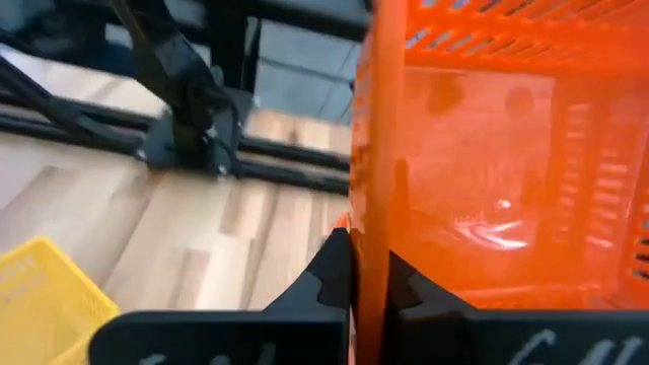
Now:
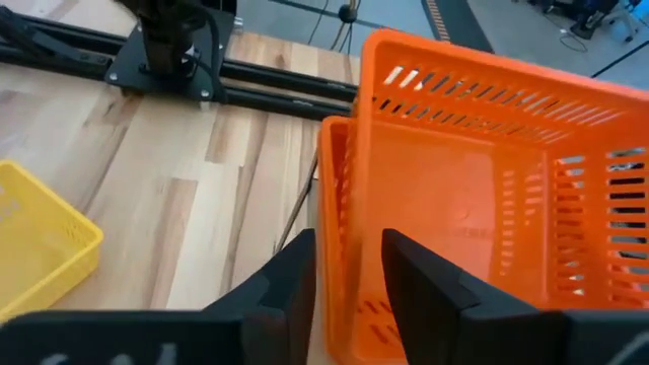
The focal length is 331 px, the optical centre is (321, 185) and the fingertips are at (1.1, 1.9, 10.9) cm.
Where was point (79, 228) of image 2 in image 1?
[97, 304]
